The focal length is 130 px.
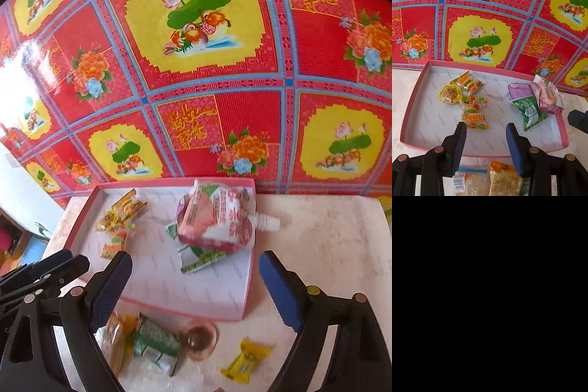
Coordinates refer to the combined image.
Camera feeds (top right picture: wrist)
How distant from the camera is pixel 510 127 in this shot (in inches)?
4.31

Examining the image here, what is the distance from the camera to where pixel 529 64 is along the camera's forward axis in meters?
0.257

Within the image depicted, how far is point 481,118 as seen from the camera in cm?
19.2

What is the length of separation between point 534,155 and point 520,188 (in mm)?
99

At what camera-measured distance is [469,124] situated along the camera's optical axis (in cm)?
18.7

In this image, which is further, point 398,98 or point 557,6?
point 398,98

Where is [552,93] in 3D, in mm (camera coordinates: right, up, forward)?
(117, 7, 213)

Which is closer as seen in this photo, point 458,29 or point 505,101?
point 458,29

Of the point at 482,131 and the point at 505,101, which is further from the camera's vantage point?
the point at 505,101

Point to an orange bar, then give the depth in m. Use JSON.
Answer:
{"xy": [502, 190], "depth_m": 0.124}

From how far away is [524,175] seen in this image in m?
0.065

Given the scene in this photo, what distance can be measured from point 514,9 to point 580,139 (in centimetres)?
32.0

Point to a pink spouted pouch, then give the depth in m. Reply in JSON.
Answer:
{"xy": [547, 94], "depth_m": 0.200}

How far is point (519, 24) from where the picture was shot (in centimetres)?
18.1

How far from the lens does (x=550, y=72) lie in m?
0.277

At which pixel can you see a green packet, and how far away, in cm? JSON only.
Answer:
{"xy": [531, 111], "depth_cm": 21.1}

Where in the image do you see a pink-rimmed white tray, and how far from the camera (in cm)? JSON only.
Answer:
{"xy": [412, 109], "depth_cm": 17.3}

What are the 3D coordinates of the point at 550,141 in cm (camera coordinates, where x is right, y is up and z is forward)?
(12.2, -8.9, 22.3)

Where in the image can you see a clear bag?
(467,187)

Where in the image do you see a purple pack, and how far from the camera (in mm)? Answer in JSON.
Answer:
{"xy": [519, 90], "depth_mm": 255}

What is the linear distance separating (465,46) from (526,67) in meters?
0.138

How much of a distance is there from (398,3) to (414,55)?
0.116 metres

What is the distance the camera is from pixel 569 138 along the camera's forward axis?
9.44 inches
